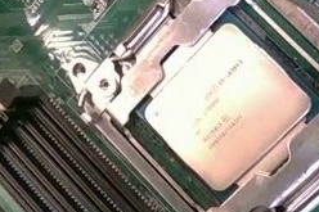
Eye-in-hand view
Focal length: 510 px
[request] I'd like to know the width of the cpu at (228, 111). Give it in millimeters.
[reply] Close to 43mm.
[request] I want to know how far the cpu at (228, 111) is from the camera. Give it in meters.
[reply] About 0.161m from the camera.
